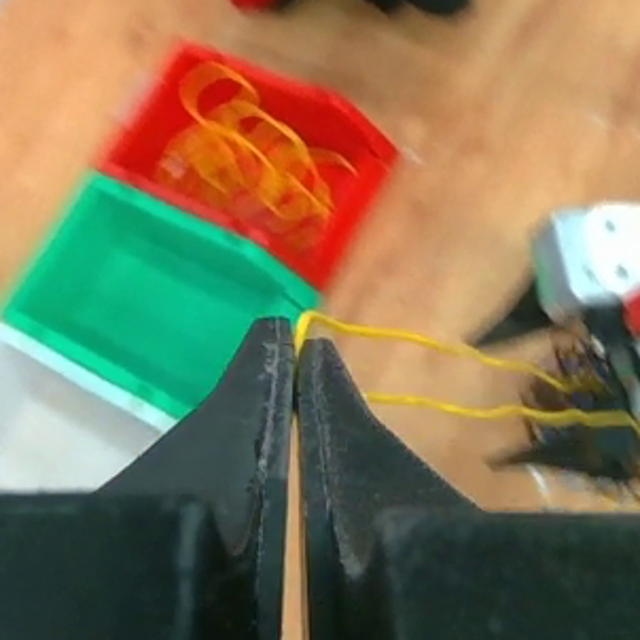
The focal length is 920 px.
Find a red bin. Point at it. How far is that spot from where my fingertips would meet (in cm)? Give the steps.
Where the fingertips would meet: pixel (295, 346), depth ≈ 14.9 cm
Red bin: pixel (354, 153), depth ≈ 67.3 cm
Forward = object depth - fingertip depth = 67.3 - 14.9 = 52.4 cm
Right of the fingertips ≈ 4.1 cm
Down from the fingertips ≈ -7.6 cm
Total distance = √(forward² + right² + down²) = √(52.4² + 4.1² + (-7.6)²) = 53.1 cm
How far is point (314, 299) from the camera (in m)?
0.627
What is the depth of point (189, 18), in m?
0.786
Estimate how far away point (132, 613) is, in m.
0.032
